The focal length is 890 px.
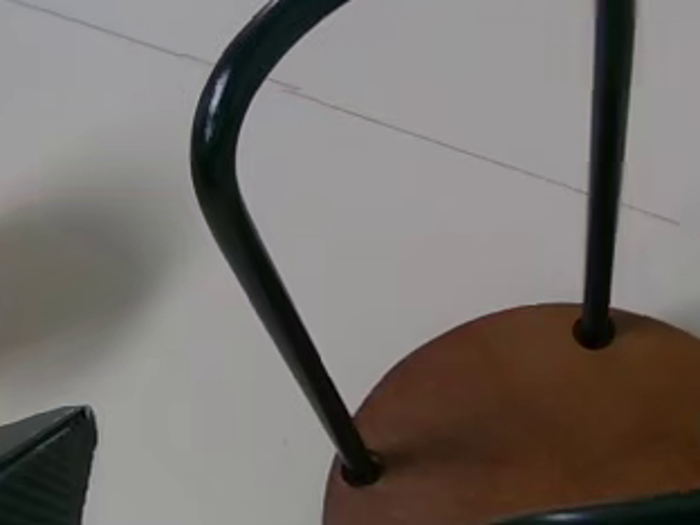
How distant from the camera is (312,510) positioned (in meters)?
0.212

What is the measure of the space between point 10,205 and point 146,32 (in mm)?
85

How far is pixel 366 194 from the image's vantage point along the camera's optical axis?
0.268 meters

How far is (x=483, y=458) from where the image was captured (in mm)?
202

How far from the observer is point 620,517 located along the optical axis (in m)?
0.072

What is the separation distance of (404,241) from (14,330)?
0.123m

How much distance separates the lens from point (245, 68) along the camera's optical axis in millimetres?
109

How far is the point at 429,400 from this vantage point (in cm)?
21.4

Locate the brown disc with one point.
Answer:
[591,496]

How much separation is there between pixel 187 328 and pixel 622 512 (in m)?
0.195

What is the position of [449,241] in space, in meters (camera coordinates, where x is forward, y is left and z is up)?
(0.251, -0.028, 0.006)

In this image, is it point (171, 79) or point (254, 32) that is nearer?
point (254, 32)

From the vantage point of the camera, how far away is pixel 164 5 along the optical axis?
33.9cm

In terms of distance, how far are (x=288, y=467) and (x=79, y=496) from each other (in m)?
0.131

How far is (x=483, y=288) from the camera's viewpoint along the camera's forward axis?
0.786 ft

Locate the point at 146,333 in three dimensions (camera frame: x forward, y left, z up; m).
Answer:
(0.256, 0.060, -0.021)

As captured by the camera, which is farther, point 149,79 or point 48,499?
point 149,79

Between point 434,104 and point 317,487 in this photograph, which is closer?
point 317,487
